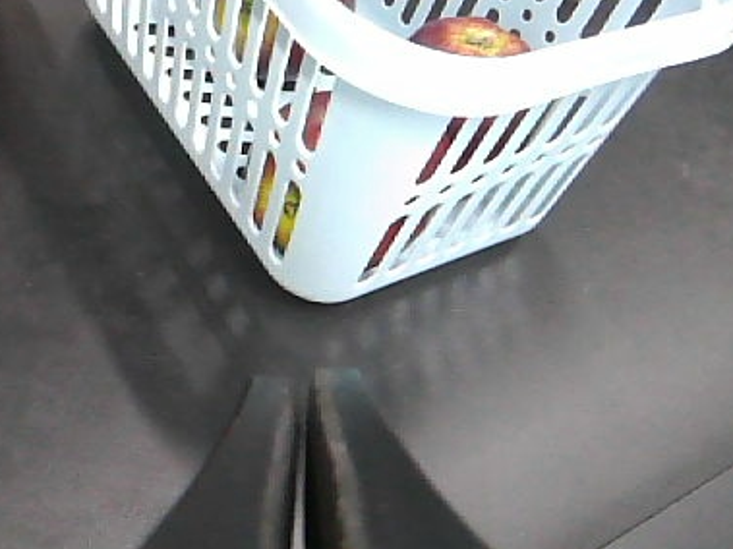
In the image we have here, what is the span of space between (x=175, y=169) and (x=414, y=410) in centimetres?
15.0

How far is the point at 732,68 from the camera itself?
0.619m

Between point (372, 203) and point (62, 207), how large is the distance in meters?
0.139

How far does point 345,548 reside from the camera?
8.0 cm

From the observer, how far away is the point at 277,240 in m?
0.379

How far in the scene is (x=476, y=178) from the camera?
0.360 meters

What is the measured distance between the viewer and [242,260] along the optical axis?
40.1 centimetres

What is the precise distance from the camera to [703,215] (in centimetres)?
51.5

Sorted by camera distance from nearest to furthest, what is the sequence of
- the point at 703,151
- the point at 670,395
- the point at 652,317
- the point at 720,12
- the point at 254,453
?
the point at 254,453 → the point at 720,12 → the point at 670,395 → the point at 652,317 → the point at 703,151

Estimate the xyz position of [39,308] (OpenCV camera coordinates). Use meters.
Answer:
(-0.124, 0.013, 0.357)

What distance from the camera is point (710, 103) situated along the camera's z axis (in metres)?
0.587

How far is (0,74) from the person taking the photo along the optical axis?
16.82 inches

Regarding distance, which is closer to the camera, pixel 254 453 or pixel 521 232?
pixel 254 453

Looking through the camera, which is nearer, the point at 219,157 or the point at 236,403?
the point at 236,403

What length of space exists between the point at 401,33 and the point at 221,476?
443 mm

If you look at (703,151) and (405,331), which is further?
(703,151)

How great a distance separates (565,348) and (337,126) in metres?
0.169

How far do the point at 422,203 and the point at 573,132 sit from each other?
71mm

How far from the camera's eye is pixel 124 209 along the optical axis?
39.9 cm

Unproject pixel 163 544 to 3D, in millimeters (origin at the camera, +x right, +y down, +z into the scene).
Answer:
(-17, 22, 80)

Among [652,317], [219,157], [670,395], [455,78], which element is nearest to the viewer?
[455,78]

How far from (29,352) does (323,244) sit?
0.374 feet

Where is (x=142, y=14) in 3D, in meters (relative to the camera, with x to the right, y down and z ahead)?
(-0.097, -0.112, 0.403)
